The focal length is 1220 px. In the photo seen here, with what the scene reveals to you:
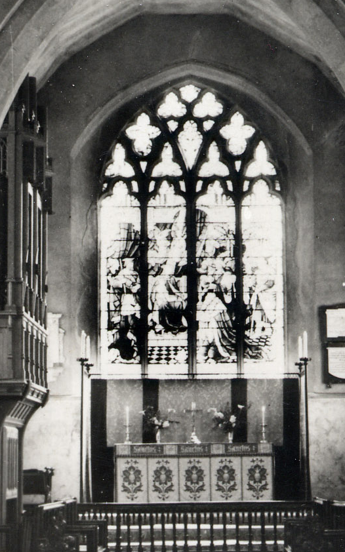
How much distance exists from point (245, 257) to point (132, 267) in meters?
1.58

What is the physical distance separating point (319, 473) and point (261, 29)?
19.4 ft

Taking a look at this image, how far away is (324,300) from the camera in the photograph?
52.9ft

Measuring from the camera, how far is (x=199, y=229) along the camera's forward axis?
17.2 m

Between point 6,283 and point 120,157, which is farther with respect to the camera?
point 120,157

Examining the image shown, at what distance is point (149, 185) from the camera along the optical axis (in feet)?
56.6

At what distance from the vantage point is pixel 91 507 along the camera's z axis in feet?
40.0

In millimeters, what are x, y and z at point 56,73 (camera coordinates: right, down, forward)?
(-1585, -2762, 16553)

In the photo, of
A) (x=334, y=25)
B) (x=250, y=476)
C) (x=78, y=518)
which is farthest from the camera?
(x=250, y=476)

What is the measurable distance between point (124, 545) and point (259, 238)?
480cm

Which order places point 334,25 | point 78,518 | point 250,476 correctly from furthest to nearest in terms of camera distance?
point 250,476 → point 78,518 → point 334,25

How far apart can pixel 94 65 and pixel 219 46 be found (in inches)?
68.0

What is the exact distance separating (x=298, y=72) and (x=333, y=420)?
15.3 feet

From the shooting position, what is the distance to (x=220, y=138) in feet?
56.4

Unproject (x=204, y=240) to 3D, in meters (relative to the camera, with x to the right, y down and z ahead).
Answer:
(0.45, -0.49, 17.18)

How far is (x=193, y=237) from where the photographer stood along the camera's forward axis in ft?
56.3

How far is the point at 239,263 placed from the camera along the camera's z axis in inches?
672

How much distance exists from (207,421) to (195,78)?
4.76 m

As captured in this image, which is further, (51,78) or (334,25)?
(51,78)

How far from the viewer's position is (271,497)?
15058 millimetres

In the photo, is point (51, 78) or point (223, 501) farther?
point (51, 78)

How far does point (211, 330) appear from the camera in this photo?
669 inches

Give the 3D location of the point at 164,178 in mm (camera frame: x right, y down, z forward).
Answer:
(-116, -1375, 17224)
